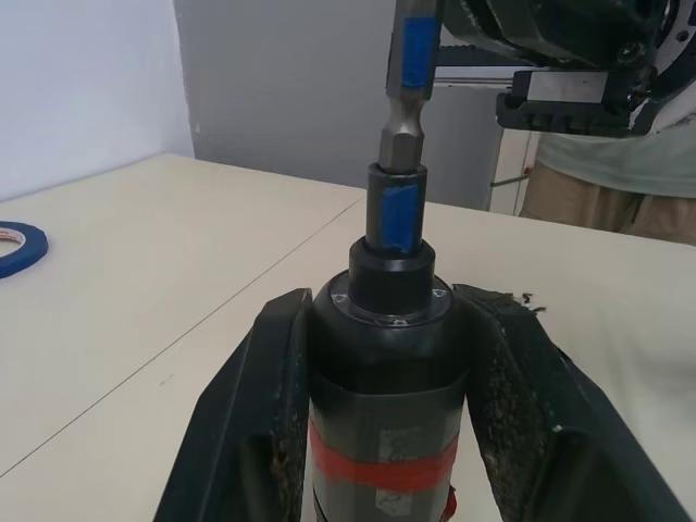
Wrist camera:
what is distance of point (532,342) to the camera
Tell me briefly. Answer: 6.9 cm from the camera.
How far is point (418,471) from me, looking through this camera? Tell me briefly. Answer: 8.5 cm, roughly.
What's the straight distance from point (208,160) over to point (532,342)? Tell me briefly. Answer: Estimated: 79.6 cm.
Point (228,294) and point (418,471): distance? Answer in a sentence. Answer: My estimate is 28.7 cm.
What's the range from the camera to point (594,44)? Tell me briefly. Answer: 10.7 cm from the camera.
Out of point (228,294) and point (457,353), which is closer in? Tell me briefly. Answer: Point (457,353), by the look of it.
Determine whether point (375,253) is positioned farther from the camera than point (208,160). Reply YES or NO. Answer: NO
